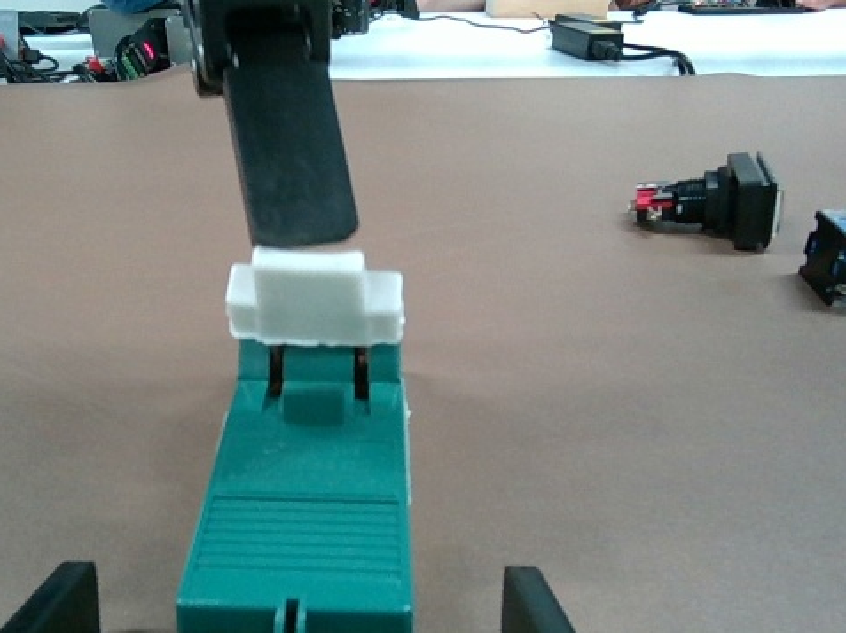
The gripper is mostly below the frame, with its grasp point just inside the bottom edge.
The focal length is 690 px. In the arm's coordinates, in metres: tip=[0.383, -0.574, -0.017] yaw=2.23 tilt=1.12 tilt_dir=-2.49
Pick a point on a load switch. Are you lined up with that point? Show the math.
Load switch: at (298, 518)
Going straight down, the gripper lands at: (299, 606)
Gap right in the image: about 0.002 m
Gap up in the image: about -0.007 m (measured in the arm's xy plane; from this camera angle, the point appears above the landing spot)
Image right, in the arm's axes = (cos(yaw), sin(yaw)) = (cos(2.23), sin(2.23)) = (-0.612, 0.790)
Image up, in the arm's axes = (-sin(yaw), cos(yaw)) = (-0.790, -0.612)
Move = gap right * image right + gap up * image up = 0.002 * (-0.612, 0.790) + (-0.007) * (-0.790, -0.612) = (0.004, 0.006) m
Goal = tip + move = (0.383, -0.574) + (0.004, 0.006) = (0.387, -0.568) m
Length of the move = sqrt(0.004^2 + 0.006^2) = 0.007 m
Lined up (within 0.02 m)? 0.007 < 0.02, so yes
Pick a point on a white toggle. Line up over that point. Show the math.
White toggle: at (314, 302)
Going straight down, the gripper lands at: (299, 606)
Gap right in the image: about 0.005 m
Gap up in the image: about 0.030 m
Image right, in the arm's axes = (cos(yaw), sin(yaw)) = (cos(2.23), sin(2.23)) = (-0.612, 0.790)
Image up, in the arm's axes = (-sin(yaw), cos(yaw)) = (-0.790, -0.612)
Move = gap right * image right + gap up * image up = 0.005 * (-0.612, 0.790) + 0.030 * (-0.790, -0.612) = (-0.027, -0.014) m
Goal = tip + move = (0.383, -0.574) + (-0.027, -0.014) = (0.356, -0.588) m
Length of the move = sqrt((-0.027)^2 + (-0.014)^2) = 0.030 m
Lined up to begin with (within 0.02 m)? 0.030 >= 0.02, so no
